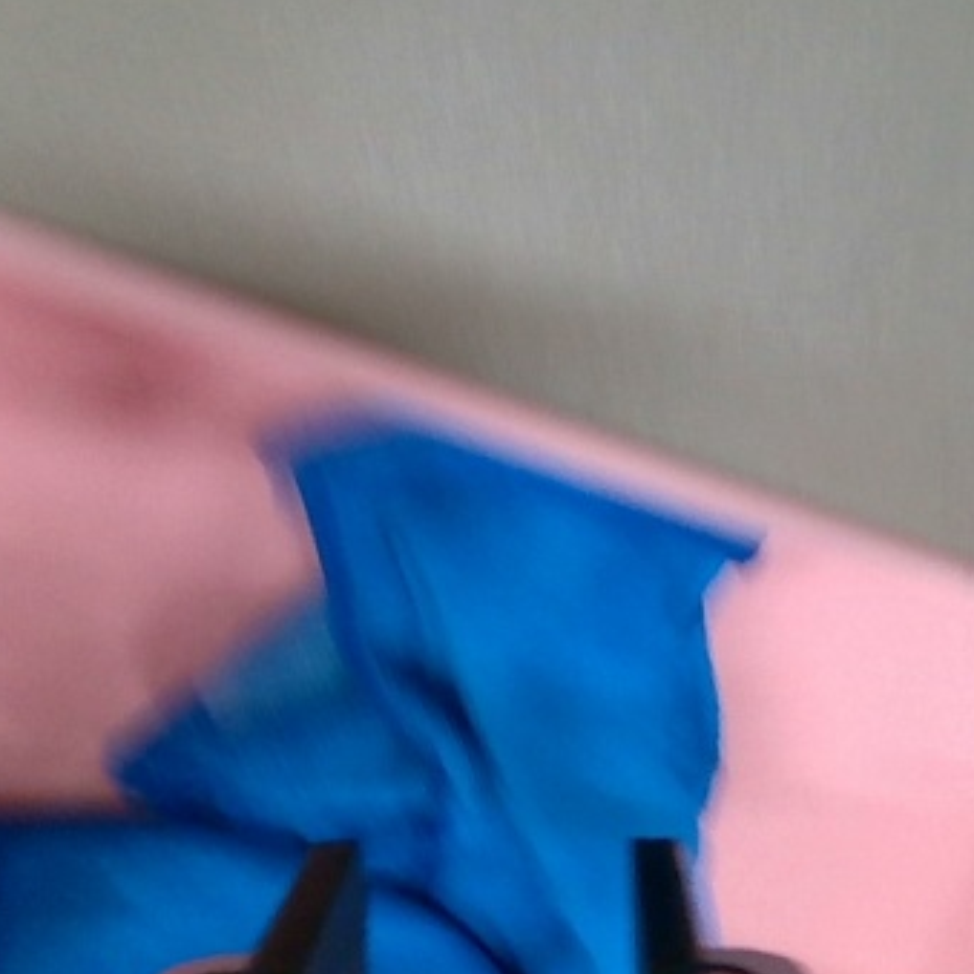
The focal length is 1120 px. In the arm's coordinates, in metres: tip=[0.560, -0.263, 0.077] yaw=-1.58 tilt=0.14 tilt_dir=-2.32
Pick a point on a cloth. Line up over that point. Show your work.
Cloth: at (504, 693)
Where the gripper would land: (482, 776)
Offset right in the picture ≈ 0.004 m
Offset up in the picture ≈ 0.017 m
Picture right, in the arm's axes = (cos(yaw), sin(yaw)) = (cos(-1.58), sin(-1.58)) = (-0.009, -1.000)
Picture up, in the arm's axes = (-sin(yaw), cos(yaw)) = (1.000, -0.009)
Move = offset right * picture right + offset up * picture up = 0.004 * (-0.009, -1.000) + 0.017 * (1.000, -0.009) = (0.017, -0.004) m
New position = tip + move = (0.560, -0.263) + (0.017, -0.004) = (0.577, -0.267) m
Distance to move = sqrt(0.017^2 + (-0.004)^2) = 0.017 m
Lined up before the move (within 0.02 m)? 0.017 < 0.02, so yes
